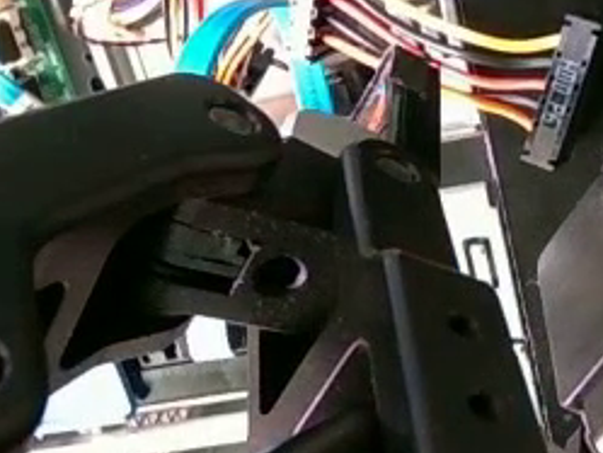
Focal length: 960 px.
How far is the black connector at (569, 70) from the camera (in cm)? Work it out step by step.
Real size ≈ 2.5 cm
Edges: (540, 165), (586, 17)
Size in the image = sqrt((586 - 540)^2 + (165 - 17)^2) = 155 px
Distance = focal length * real size / size in the image = 960 * 2.5 / 155 = 15.5 cm
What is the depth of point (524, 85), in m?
0.160
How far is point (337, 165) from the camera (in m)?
0.121
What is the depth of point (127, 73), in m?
0.351
